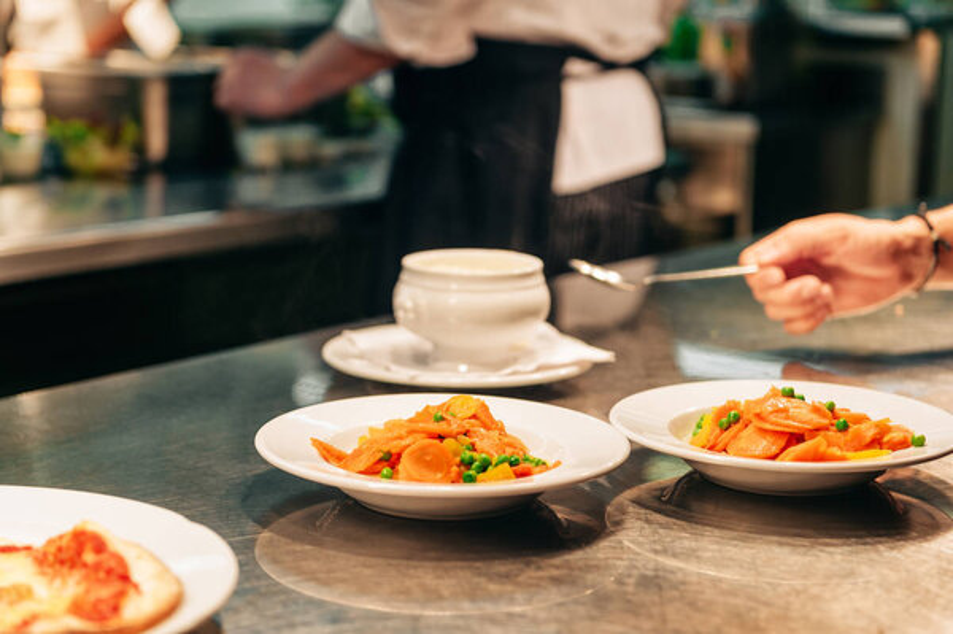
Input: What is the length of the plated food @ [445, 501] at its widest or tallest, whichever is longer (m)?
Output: 0.24m
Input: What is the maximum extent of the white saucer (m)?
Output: 0.22m
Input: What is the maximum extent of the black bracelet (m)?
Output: 0.08m
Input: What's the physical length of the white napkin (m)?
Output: 0.21m
